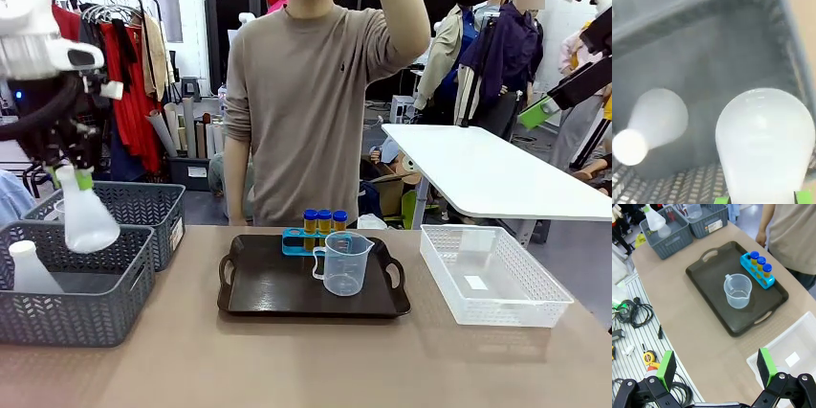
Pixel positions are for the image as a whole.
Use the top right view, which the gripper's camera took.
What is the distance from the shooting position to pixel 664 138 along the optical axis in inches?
14.55

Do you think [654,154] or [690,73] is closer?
[690,73]

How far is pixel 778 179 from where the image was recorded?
149 millimetres

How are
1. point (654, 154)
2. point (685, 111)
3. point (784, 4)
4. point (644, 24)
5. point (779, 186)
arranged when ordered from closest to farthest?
point (779, 186) < point (784, 4) < point (644, 24) < point (685, 111) < point (654, 154)

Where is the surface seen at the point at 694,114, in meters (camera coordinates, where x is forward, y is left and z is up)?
(0.434, 0.029, -0.018)

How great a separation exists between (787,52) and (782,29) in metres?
0.041

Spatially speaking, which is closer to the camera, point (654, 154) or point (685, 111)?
point (685, 111)

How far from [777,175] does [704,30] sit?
0.291 m

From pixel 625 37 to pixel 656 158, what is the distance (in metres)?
0.225

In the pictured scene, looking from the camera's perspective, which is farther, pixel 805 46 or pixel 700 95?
pixel 700 95

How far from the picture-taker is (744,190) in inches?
5.77

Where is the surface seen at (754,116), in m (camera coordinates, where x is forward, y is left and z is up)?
(0.199, -0.028, -0.010)

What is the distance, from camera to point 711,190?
0.364 meters

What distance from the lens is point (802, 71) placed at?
0.286m

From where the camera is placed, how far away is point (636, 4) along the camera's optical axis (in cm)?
40.1

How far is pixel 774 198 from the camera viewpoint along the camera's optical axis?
0.443ft

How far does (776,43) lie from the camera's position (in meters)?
0.394

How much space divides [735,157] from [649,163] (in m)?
0.317

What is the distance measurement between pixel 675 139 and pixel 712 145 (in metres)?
0.059

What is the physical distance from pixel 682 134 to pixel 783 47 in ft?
0.653

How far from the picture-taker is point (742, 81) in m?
0.413

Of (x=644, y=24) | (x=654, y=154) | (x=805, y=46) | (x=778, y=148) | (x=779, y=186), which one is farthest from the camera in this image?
(x=654, y=154)

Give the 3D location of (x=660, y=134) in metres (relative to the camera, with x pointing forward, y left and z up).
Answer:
(0.351, 0.066, -0.039)
